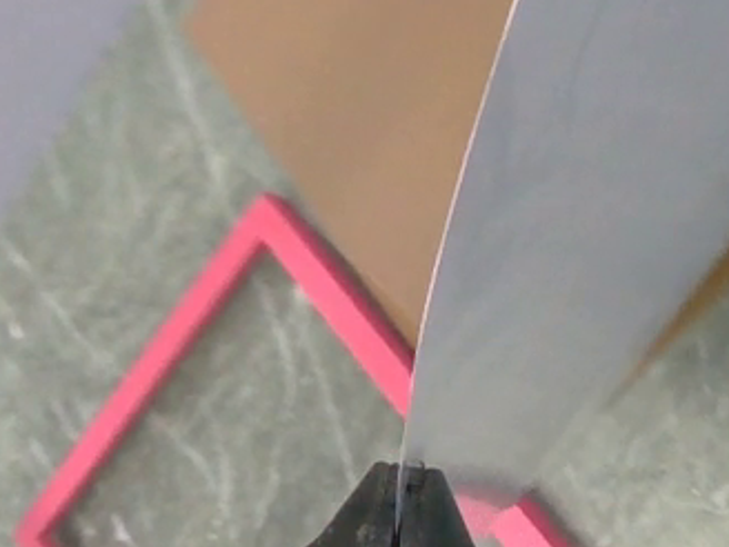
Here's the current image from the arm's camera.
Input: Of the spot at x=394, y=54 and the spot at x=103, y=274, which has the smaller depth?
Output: The spot at x=394, y=54 is the nearer one.
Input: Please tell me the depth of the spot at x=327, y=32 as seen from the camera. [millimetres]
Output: 626 mm, roughly.
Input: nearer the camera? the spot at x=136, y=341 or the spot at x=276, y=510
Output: The spot at x=276, y=510 is closer.
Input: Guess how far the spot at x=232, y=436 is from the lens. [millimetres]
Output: It's about 644 mm away.
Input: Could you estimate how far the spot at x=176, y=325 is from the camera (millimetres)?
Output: I'd estimate 654 mm.
